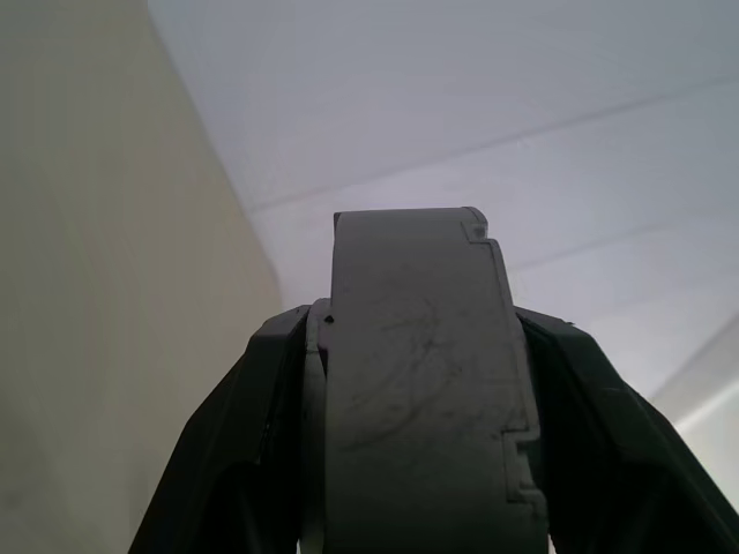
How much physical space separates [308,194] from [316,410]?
0.597 meters

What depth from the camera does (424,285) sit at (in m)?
0.080

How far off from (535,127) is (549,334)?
1.872 ft

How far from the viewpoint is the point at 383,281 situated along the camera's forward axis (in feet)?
0.265

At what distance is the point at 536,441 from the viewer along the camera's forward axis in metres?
0.064

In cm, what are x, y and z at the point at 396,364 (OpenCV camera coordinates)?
(0.4, 1.3, 7.1)

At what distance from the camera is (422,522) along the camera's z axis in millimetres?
59

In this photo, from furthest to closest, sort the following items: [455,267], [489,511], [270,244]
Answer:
1. [270,244]
2. [455,267]
3. [489,511]

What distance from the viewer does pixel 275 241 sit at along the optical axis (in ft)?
2.281

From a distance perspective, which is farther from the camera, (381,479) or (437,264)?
(437,264)

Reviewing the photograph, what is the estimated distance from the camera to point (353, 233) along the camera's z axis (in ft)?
0.299

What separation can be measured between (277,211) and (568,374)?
0.629 metres

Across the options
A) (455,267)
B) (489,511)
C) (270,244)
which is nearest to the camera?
(489,511)

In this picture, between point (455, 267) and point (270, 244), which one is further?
point (270, 244)

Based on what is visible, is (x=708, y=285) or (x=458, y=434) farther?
(x=708, y=285)

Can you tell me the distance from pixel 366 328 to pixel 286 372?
0.047 ft

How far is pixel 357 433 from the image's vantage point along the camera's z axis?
0.214ft

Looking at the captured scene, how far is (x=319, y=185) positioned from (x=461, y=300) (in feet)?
1.917

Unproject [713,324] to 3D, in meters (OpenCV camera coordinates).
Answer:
(0.646, 0.085, 0.857)

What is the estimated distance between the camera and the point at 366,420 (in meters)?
0.066

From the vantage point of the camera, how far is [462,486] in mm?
61

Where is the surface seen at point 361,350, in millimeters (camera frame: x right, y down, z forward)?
(-1, 11, 72)

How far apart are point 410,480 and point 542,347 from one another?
2.9 cm
